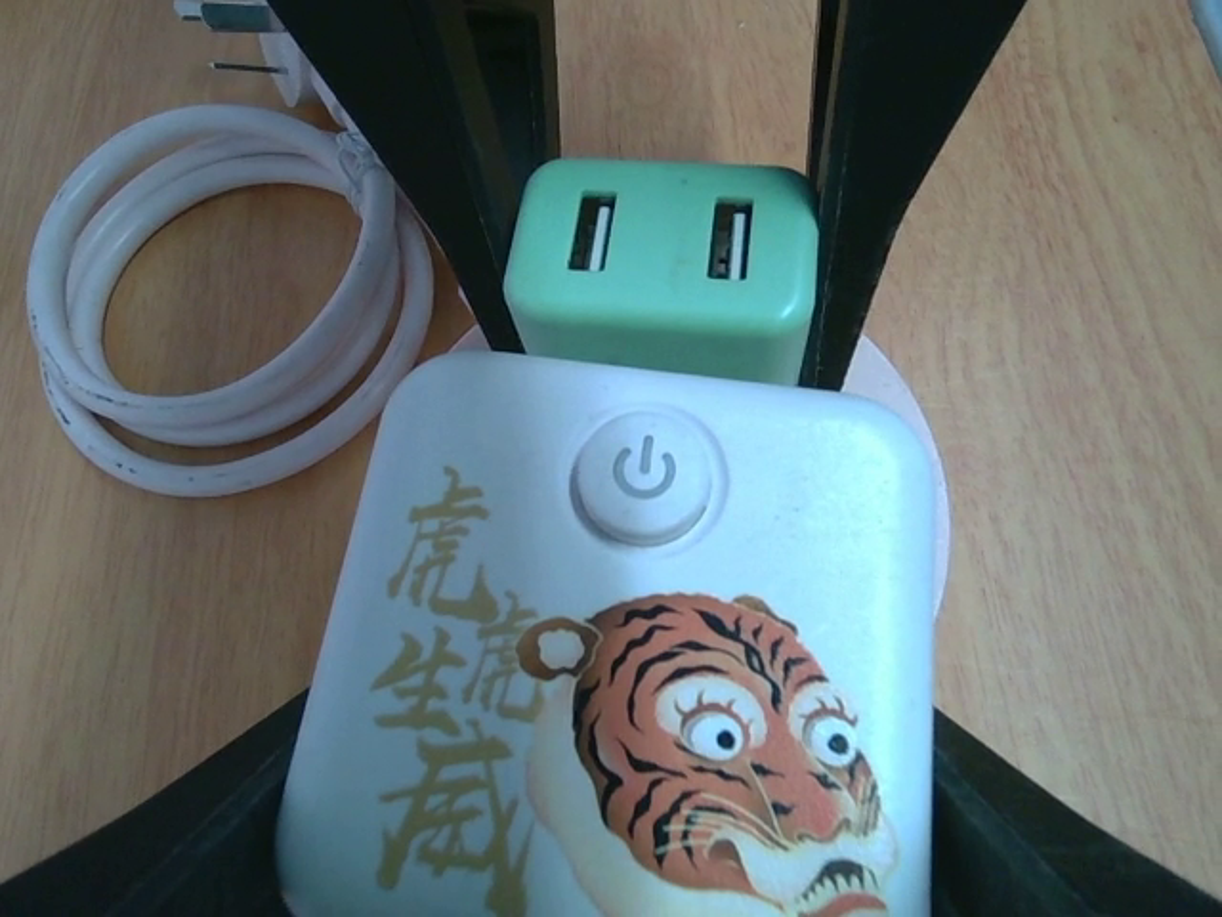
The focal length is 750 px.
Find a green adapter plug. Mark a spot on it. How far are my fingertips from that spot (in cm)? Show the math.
Where the fingertips would meet: pixel (609, 717), depth ≈ 9.5 cm
Green adapter plug: pixel (652, 266), depth ≈ 9.4 cm
Forward = object depth - fingertip depth = 9.4 - 9.5 = -0.1 cm
Right of the fingertips ≈ 0.5 cm
Down from the fingertips ≈ -5.7 cm
Distance = sqrt(forward^2 + right^2 + down^2) = sqrt((-0.1)^2 + 0.5^2 + (-5.7)^2) = 5.7 cm
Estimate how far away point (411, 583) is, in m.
0.07
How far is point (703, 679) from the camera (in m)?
0.06
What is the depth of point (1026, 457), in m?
0.16
